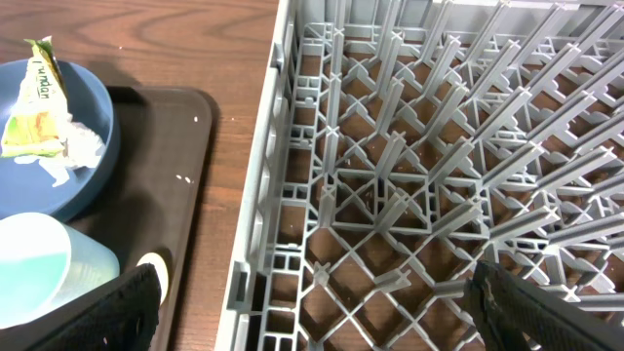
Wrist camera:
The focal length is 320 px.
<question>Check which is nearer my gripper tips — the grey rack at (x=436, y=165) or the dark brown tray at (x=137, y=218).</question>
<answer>grey rack</answer>
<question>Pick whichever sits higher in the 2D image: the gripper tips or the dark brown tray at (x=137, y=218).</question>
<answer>the dark brown tray at (x=137, y=218)</answer>
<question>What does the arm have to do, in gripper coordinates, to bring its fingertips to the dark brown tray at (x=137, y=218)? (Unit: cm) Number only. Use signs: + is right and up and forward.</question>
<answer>-17.3, -10.1, 19.6</answer>
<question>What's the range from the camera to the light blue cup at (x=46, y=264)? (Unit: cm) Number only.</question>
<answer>26.7</answer>
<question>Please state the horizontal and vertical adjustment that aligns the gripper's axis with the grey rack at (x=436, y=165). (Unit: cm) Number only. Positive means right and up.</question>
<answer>11.8, -4.4</answer>
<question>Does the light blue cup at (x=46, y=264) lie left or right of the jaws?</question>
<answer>left</answer>
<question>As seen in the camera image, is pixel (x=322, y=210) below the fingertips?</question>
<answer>no</answer>
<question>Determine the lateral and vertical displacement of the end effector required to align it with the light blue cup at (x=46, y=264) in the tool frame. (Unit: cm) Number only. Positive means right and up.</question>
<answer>-22.4, -11.0</answer>
